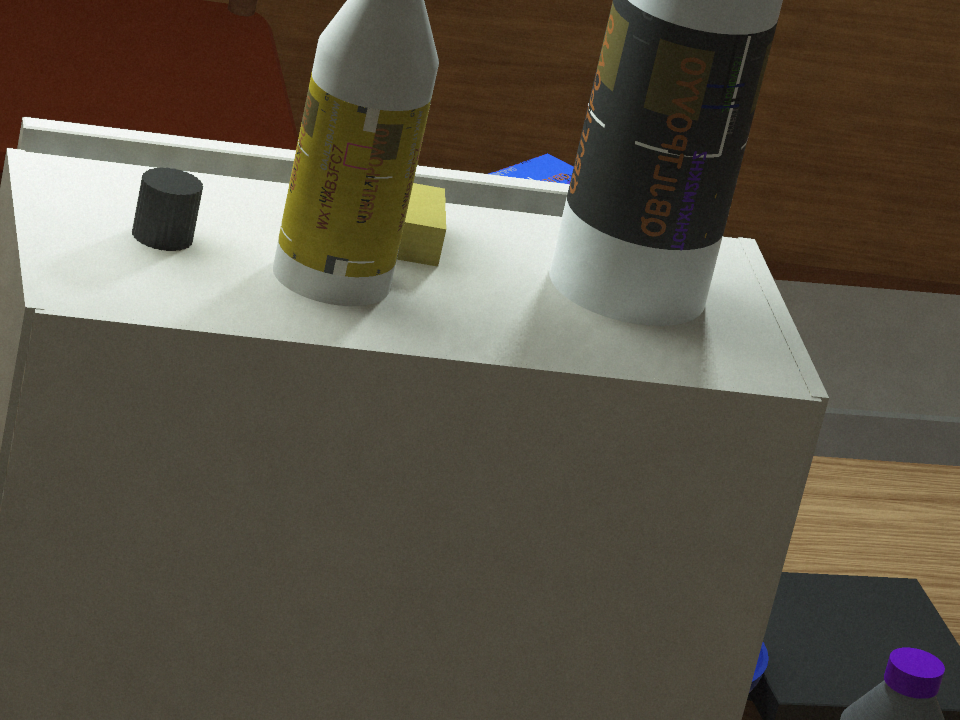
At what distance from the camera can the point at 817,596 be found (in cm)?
248.3

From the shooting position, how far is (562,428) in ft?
6.164

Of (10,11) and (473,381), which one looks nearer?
(473,381)

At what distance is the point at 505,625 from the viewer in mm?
1924

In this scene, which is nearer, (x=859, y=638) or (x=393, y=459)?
(x=393, y=459)

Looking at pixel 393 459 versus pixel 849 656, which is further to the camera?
pixel 849 656

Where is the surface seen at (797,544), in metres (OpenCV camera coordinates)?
(0.200, 0.116, 2.586)

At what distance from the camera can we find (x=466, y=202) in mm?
2066

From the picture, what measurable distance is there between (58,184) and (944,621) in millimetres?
810

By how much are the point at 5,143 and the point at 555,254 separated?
1.874 meters

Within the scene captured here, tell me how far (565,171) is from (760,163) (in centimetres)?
244.9

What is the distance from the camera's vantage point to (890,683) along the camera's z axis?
2177 mm

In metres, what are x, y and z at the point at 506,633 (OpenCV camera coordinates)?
(0.012, 0.128, 1.926)

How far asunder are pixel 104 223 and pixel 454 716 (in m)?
0.285

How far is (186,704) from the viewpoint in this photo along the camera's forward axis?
191.8 centimetres

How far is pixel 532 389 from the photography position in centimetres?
186.7

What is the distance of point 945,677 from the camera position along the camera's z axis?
242.6cm
